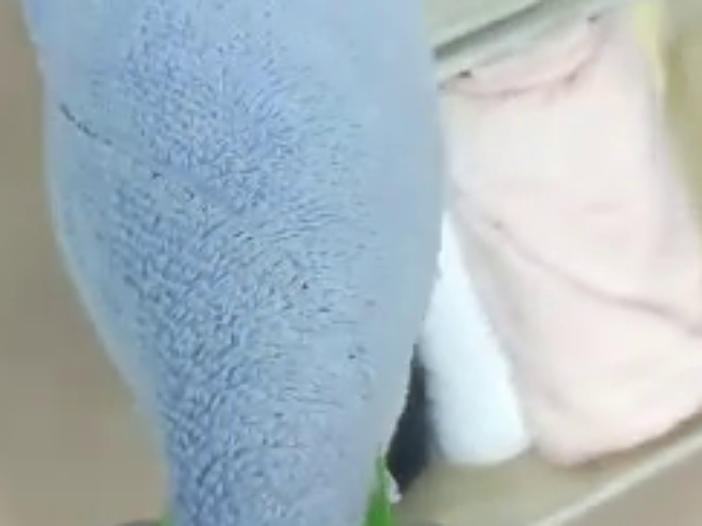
How wide is the pink towel at x=585, y=244 from the gripper's point of view?
A. 0.196 m B. 0.057 m C. 0.105 m D. 0.363 m
Answer: C.
